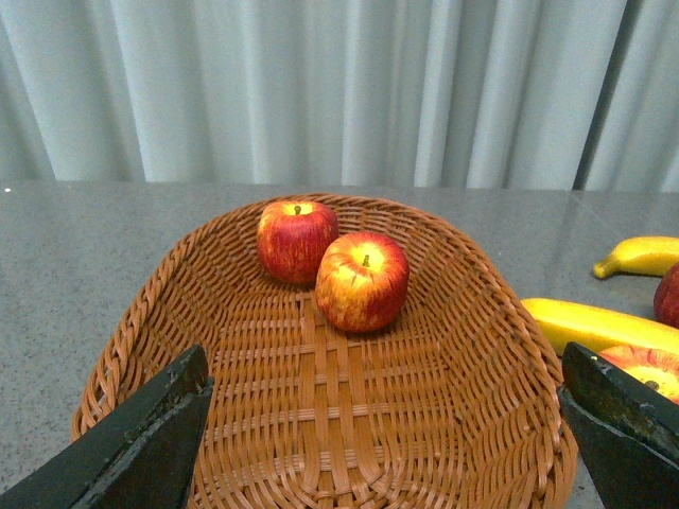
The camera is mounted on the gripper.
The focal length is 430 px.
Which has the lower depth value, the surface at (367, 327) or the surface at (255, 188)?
the surface at (367, 327)

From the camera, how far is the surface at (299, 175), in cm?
66.0 centimeters

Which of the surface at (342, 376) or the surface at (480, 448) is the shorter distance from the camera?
the surface at (480, 448)

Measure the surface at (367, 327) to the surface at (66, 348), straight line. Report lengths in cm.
22.9 centimeters

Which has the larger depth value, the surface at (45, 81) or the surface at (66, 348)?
the surface at (45, 81)

